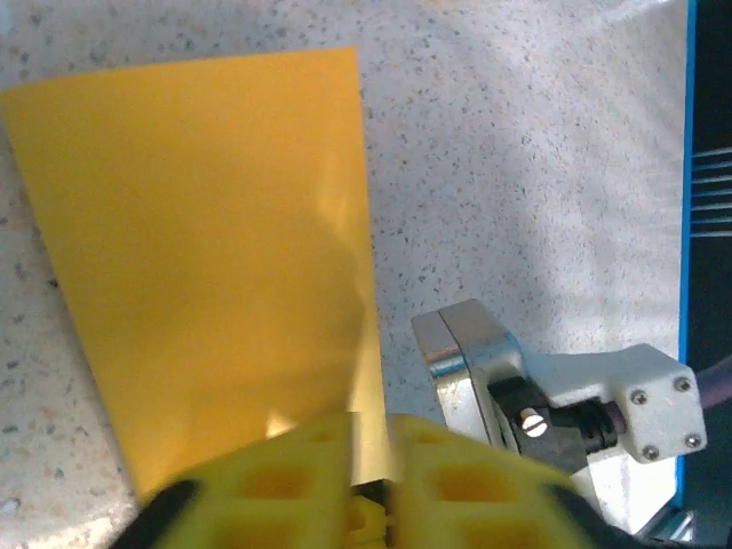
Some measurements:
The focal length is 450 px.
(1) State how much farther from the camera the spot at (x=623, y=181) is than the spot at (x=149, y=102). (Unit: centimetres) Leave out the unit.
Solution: 29.3
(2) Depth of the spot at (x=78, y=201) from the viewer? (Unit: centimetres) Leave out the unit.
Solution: 10.7
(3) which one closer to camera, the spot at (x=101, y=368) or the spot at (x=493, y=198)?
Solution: spot at (x=101, y=368)
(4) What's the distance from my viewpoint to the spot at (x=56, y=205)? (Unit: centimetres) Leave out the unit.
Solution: 10.6
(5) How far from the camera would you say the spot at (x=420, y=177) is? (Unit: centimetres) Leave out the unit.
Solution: 21.2
